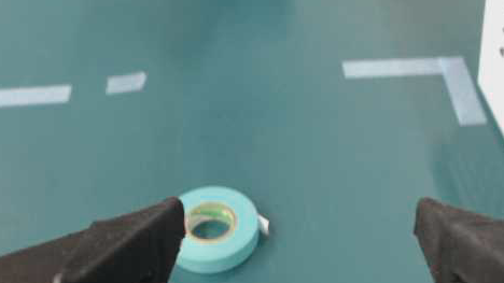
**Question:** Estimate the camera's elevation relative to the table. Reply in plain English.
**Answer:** The camera is at 29.7 cm.

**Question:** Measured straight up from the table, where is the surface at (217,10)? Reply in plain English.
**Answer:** Its height is 0.0 cm.

